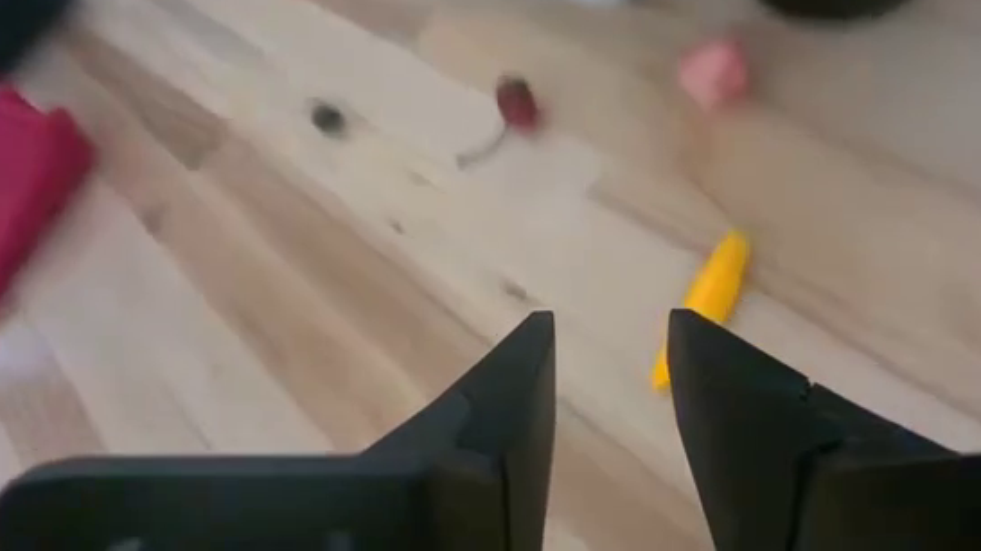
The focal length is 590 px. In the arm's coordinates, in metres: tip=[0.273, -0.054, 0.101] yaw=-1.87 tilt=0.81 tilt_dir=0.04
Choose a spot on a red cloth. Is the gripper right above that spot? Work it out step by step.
Red cloth: pixel (35, 144)
Going straight down, the gripper lands at: (694, 398)
Offset right in the picture ≈ -0.396 m
Offset up in the picture ≈ 0.165 m
Picture right, in the arm's axes = (cos(yaw), sin(yaw)) = (cos(-1.87), sin(-1.87)) = (-0.295, -0.956)
Picture up, in the arm's axes = (-sin(yaw), cos(yaw)) = (0.956, -0.295)
Move = offset right × picture right + offset up × picture up = -0.396 × (-0.295, -0.956) + 0.165 × (0.956, -0.295) = (0.275, 0.330) m
New position = tip + move = (0.273, -0.054) + (0.275, 0.330) = (0.548, 0.276) m
Length of the move = √(0.275² + 0.330²) = 0.430 m
Lined up (within 0.02 m)? 0.430 ≥ 0.02, so no
